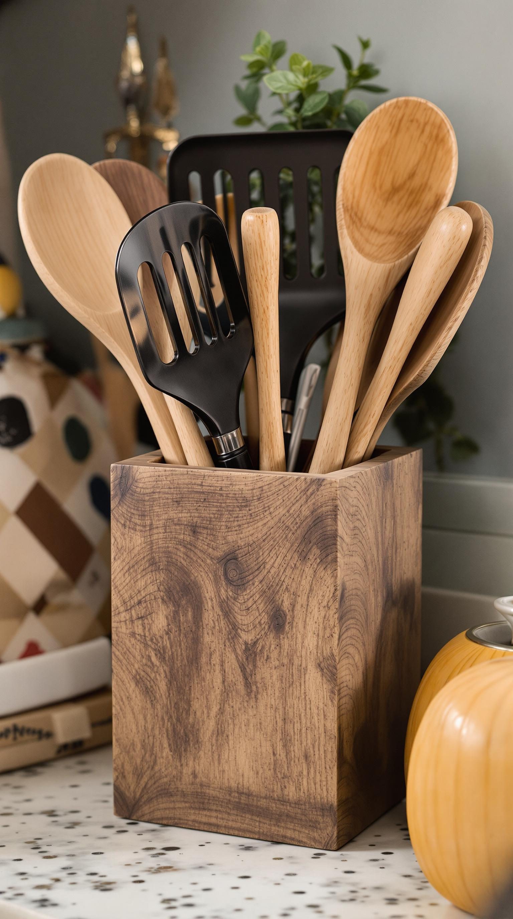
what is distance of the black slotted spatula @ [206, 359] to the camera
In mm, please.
641 millimetres
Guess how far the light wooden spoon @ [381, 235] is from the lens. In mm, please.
676 millimetres
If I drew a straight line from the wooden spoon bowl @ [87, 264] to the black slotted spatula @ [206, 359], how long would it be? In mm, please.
91 millimetres
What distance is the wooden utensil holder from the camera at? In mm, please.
632 millimetres
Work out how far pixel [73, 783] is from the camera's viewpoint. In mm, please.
718 millimetres
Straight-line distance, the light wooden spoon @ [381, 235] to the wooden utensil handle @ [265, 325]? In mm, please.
77 millimetres
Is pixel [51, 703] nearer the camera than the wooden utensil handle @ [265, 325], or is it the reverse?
The wooden utensil handle @ [265, 325]
